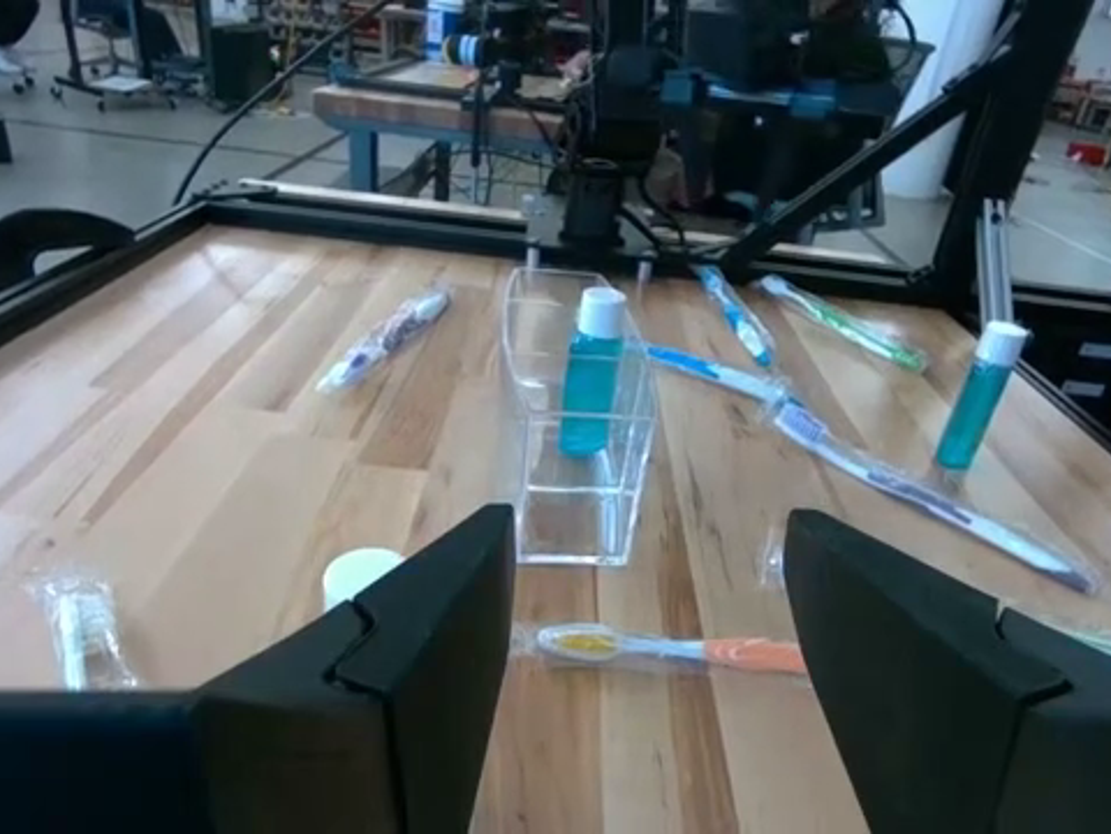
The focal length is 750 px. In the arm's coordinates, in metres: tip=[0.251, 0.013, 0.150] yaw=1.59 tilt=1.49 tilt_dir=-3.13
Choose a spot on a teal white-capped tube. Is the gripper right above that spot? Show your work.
Teal white-capped tube: at (591, 374)
Where the gripper would land: below the picture
Error right in the picture ≈ -0.002 m
Error up in the picture ≈ 0.276 m
Picture right, in the arm's axes = (cos(yaw), sin(yaw)) = (cos(1.59), sin(1.59)) = (-0.019, 1.000)
Picture up, in the arm's axes = (-sin(yaw), cos(yaw)) = (-1.000, -0.019)
Move = error right * picture right + error up * picture up = -0.002 * (-0.019, 1.000) + 0.276 * (-1.000, -0.019) = (-0.276, -0.007) m
Goal = tip + move = (0.251, 0.013) + (-0.276, -0.007) = (-0.025, 0.006) m
Length of the move = sqrt((-0.276)^2 + (-0.007)^2) = 0.276 m
Lined up (within 0.02 m)? 0.276 >= 0.02, so no
